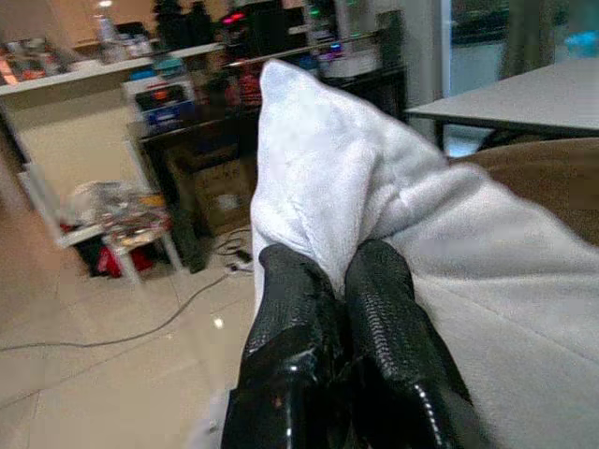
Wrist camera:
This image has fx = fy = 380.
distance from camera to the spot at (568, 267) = 0.098 metres.
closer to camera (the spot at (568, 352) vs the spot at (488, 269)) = The spot at (568, 352).
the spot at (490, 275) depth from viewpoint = 0.104 metres.
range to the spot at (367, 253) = 0.081 metres.
